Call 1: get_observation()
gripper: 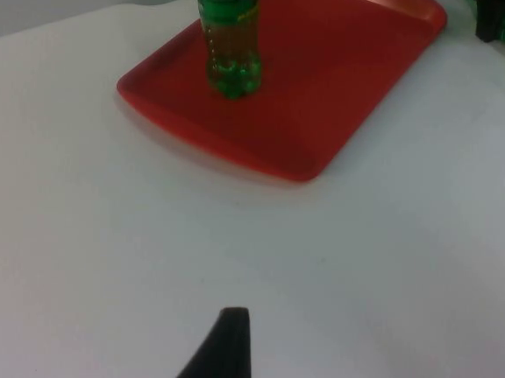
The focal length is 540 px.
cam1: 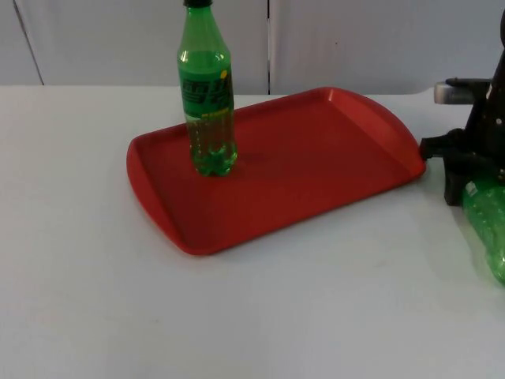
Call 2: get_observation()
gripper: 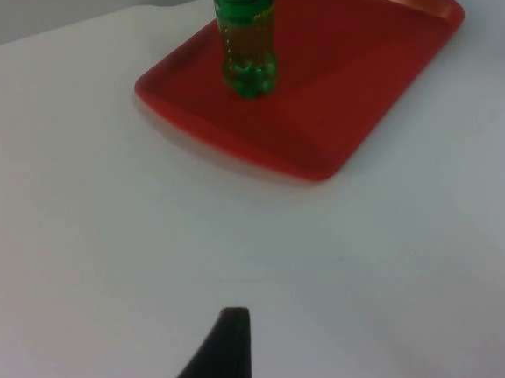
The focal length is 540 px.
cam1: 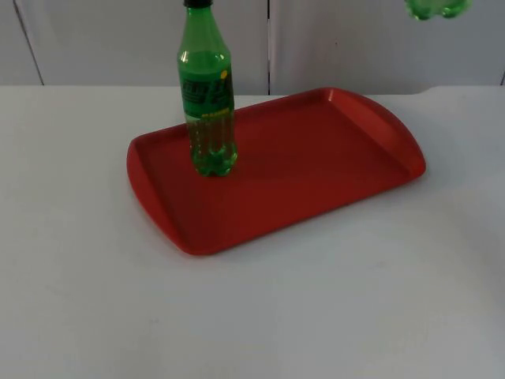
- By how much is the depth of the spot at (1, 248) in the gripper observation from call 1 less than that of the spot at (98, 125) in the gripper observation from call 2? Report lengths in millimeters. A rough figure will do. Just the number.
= 108
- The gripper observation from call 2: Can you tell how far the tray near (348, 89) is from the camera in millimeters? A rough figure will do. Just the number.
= 600
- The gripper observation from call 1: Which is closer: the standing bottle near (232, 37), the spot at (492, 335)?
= spot at (492, 335)
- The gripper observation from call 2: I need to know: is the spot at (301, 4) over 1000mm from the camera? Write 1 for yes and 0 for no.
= 0
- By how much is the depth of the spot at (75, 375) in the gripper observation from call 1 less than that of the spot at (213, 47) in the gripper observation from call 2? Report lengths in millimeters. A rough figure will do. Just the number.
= 259
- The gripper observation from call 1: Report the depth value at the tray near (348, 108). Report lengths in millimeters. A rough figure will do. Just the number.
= 582
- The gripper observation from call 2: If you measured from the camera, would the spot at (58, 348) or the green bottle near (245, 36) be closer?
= spot at (58, 348)
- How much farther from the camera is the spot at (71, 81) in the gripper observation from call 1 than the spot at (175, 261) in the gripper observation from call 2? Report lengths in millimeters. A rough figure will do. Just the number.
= 161
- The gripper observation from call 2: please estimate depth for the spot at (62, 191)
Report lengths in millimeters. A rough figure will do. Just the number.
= 526
